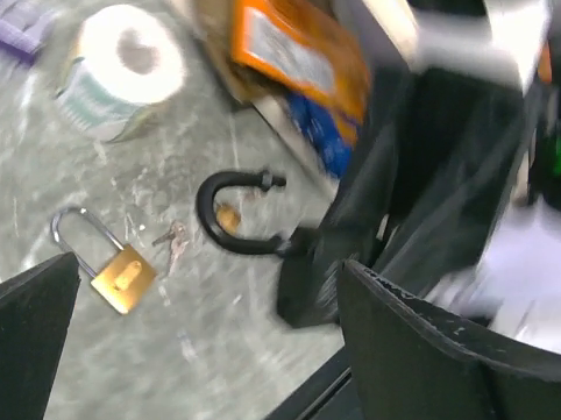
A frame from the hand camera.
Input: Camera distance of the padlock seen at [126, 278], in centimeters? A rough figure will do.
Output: 44cm.
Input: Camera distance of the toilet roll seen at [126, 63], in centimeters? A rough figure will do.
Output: 42cm.
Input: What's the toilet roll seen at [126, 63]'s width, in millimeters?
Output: 129mm.
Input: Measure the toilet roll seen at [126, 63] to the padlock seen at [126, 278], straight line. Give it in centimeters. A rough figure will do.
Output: 20cm.
